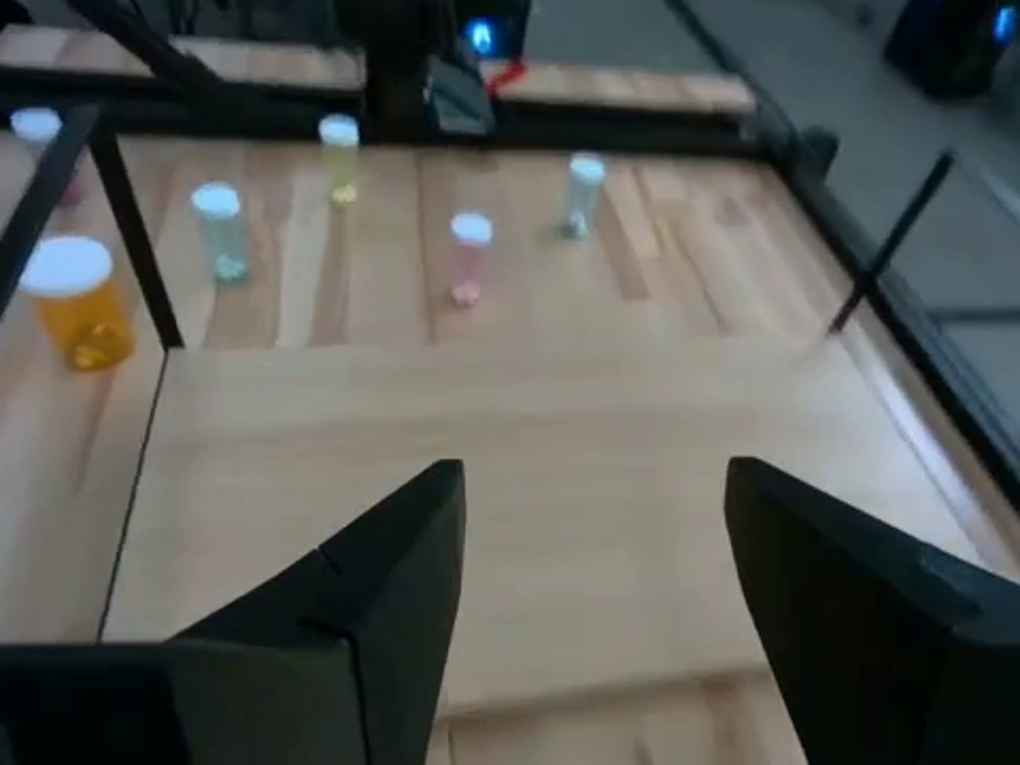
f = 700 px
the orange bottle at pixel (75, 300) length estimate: 78 millimeters.
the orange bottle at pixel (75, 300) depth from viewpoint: 367 millimeters.
